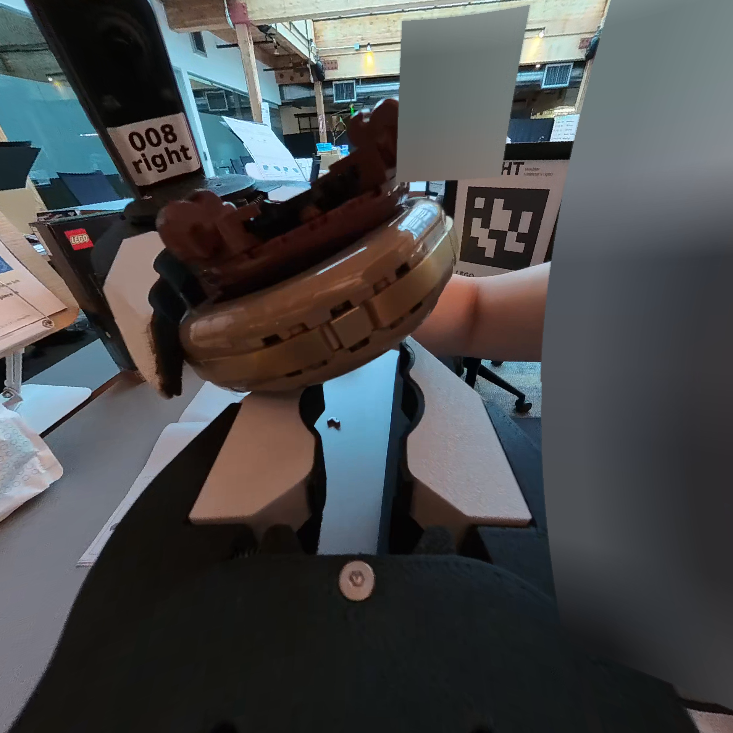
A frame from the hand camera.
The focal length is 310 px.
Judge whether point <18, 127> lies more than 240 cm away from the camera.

yep

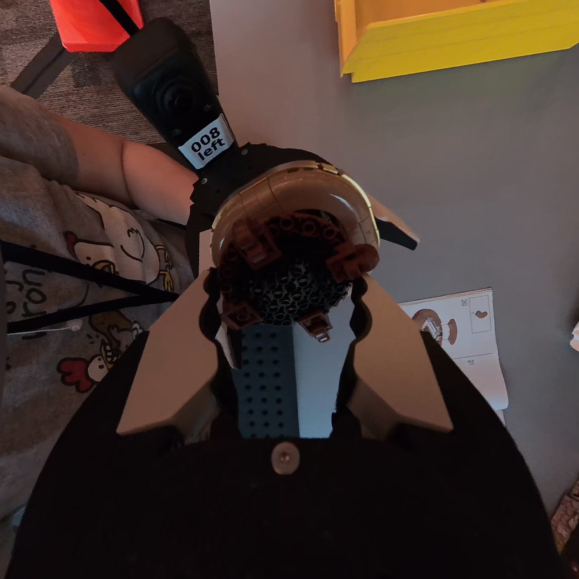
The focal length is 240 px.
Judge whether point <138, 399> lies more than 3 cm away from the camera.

yep

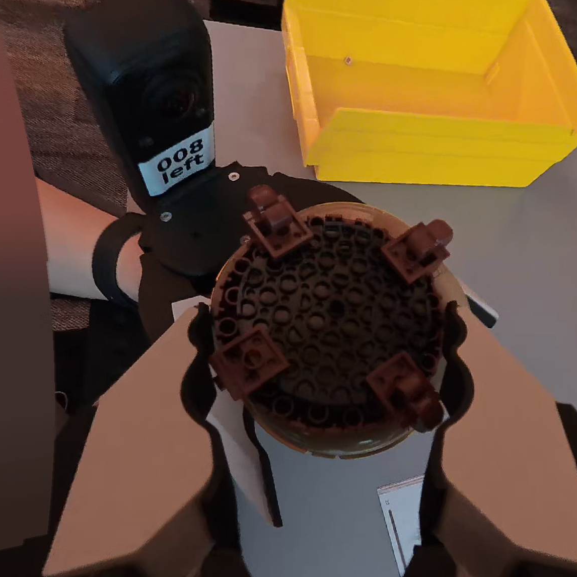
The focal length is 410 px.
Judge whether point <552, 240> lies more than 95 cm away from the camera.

nope

